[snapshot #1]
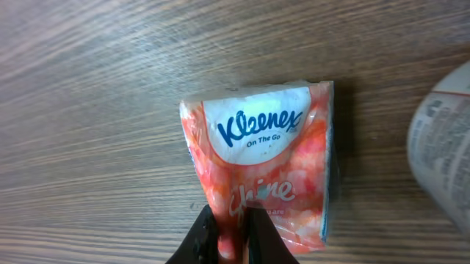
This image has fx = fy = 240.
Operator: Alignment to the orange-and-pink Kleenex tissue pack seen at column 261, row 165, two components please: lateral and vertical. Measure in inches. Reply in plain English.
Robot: 0.4 inches to the right and 1.0 inches up, then it's aligned.
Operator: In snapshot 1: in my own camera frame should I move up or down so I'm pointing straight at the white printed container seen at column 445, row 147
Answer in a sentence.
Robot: Head up to aim at the white printed container seen at column 445, row 147.
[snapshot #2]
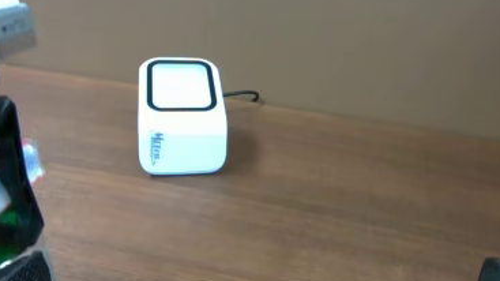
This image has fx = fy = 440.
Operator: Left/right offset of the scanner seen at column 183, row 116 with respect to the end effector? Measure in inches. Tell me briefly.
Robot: Approximately 3.3 inches to the left.
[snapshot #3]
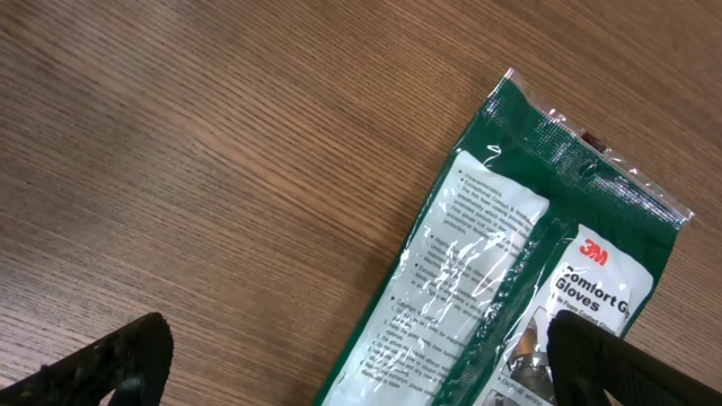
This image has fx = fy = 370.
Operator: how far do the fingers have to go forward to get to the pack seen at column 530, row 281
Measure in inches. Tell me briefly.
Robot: About 2.9 inches, forward only.
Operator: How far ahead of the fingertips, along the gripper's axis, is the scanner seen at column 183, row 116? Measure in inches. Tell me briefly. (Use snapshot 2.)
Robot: 13.2 inches from the fingertips.
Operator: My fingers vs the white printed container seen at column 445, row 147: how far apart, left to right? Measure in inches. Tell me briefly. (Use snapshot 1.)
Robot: 2.3 inches to the right, roughly.
